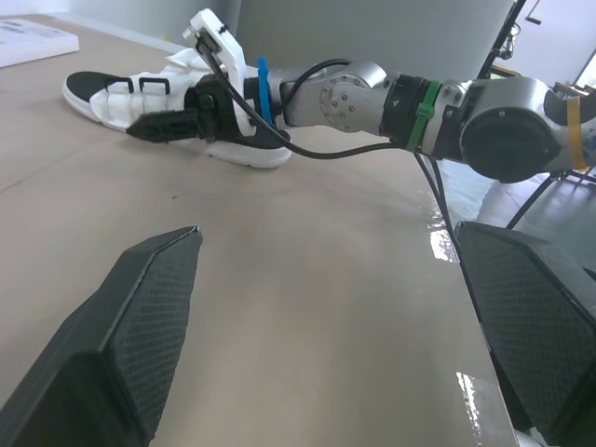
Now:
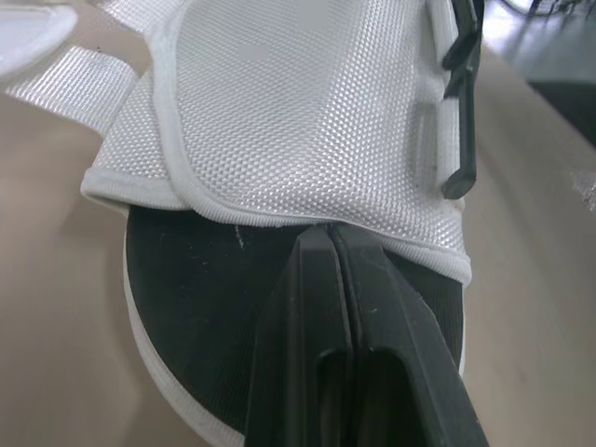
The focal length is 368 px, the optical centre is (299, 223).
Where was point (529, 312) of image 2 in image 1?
out of view
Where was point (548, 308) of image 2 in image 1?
out of view
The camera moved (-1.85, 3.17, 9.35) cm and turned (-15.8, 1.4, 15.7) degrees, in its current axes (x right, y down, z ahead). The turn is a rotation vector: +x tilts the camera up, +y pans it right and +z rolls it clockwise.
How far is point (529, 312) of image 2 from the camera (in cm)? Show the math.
Match in image 1: out of view, so can't triangulate
Estimated depth ≈ 10.3 cm
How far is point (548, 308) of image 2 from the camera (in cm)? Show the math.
Match in image 1: out of view, so can't triangulate
Estimated depth ≈ 10.4 cm
